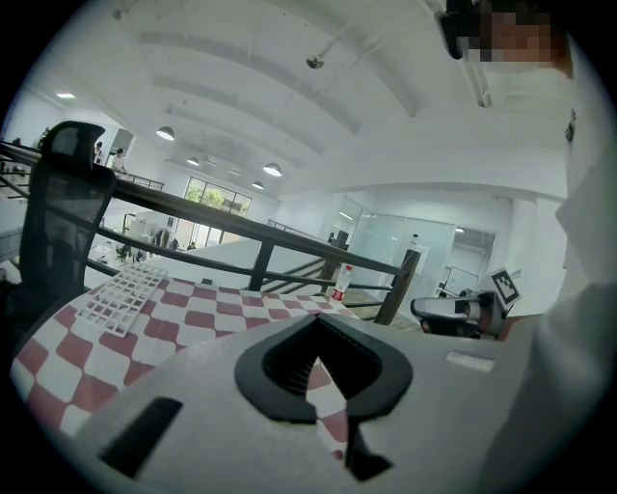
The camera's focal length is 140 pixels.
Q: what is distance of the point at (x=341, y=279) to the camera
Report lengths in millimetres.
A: 790
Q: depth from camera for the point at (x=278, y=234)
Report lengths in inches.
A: 27.4
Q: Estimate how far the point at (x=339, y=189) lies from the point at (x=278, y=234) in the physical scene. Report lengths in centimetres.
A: 291.8
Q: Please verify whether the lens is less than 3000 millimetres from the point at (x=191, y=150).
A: No
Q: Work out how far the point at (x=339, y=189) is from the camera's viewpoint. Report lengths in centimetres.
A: 320.6
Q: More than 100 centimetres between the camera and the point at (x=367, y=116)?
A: Yes
